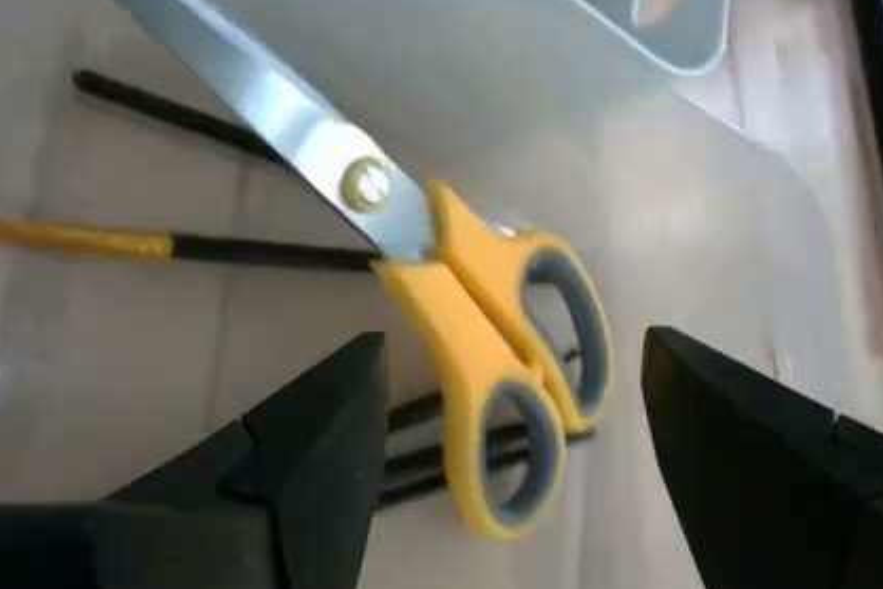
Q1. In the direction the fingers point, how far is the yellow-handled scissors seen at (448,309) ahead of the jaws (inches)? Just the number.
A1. 1.8

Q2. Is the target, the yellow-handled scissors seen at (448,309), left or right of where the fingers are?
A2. left

